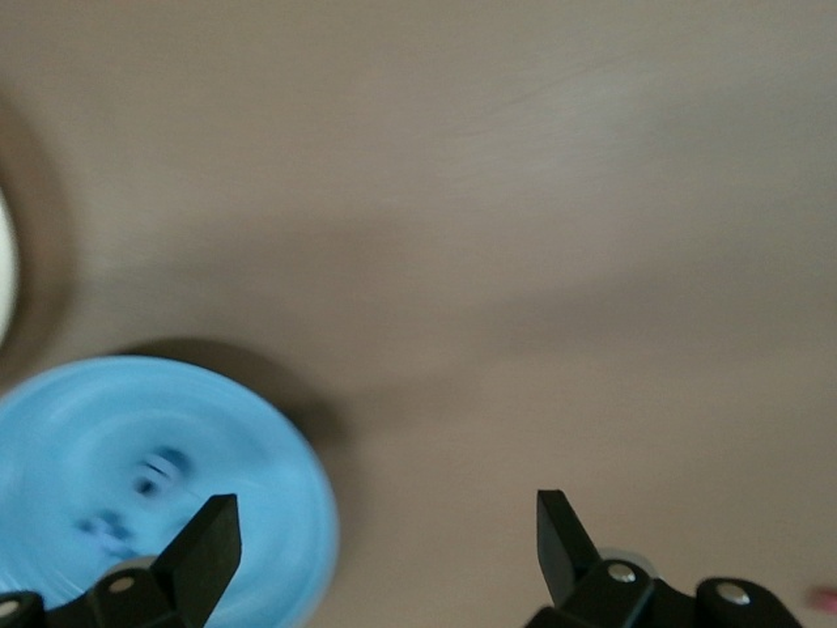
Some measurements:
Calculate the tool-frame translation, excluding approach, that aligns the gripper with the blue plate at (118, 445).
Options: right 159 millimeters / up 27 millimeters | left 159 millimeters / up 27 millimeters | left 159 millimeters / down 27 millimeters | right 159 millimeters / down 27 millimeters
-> left 159 millimeters / down 27 millimeters
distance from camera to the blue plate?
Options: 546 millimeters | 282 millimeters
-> 282 millimeters
